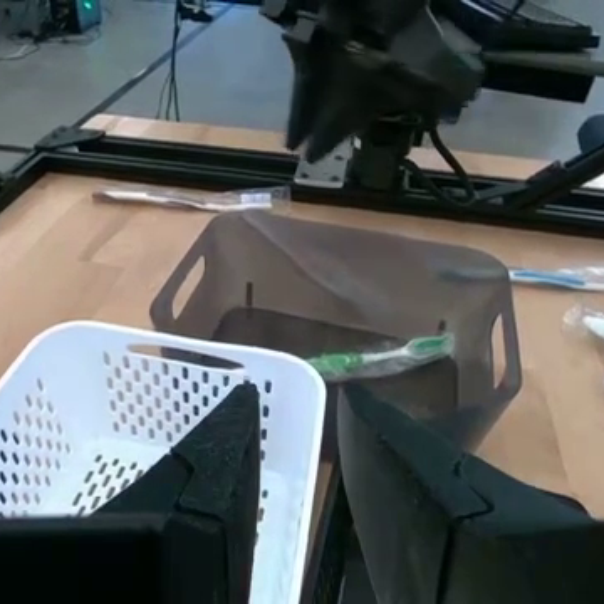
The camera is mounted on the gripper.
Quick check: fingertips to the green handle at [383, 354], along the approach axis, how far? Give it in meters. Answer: around 0.242 meters
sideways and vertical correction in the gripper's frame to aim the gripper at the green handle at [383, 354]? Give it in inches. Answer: right: 3.3 inches / down: 4.0 inches
